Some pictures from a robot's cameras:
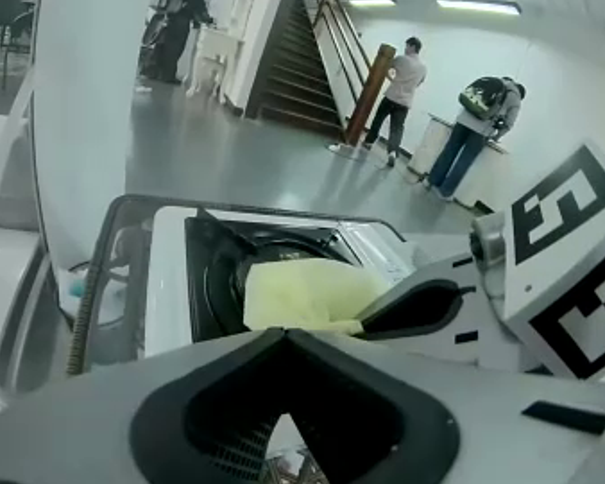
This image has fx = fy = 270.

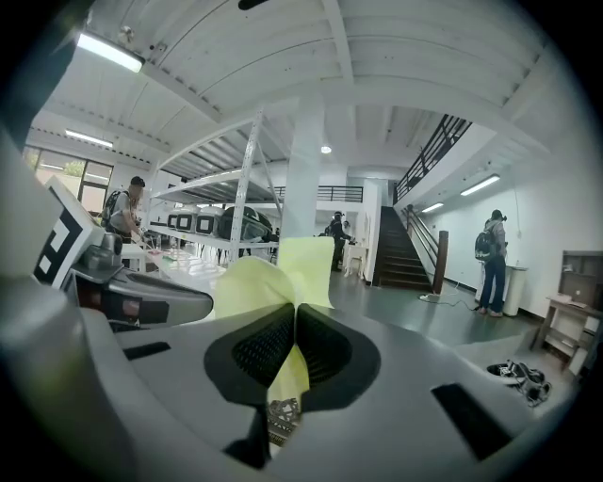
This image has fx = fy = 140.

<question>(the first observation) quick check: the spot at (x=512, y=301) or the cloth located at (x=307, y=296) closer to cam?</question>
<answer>The spot at (x=512, y=301).</answer>
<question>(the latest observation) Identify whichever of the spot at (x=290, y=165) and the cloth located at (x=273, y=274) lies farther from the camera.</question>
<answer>The spot at (x=290, y=165).</answer>
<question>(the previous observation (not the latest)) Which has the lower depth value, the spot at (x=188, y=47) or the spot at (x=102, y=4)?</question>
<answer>The spot at (x=102, y=4).</answer>
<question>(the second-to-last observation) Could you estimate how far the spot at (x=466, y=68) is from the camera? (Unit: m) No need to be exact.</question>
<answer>2.8 m.</answer>
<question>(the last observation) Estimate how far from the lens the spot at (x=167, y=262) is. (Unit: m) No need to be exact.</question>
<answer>1.3 m.</answer>
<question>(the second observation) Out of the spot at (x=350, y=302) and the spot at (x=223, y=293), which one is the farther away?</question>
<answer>The spot at (x=350, y=302).</answer>
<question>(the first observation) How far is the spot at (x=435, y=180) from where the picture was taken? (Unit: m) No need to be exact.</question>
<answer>2.9 m.</answer>
